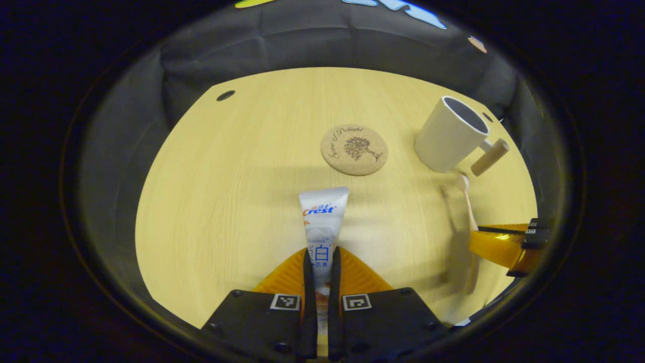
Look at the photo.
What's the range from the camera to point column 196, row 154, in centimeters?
22.6 cm
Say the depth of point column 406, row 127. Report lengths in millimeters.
253 mm
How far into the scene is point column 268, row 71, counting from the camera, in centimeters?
43.6 cm
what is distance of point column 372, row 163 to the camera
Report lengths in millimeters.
208 mm
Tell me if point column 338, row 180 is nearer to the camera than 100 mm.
No
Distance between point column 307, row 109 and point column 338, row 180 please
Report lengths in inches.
6.9 in
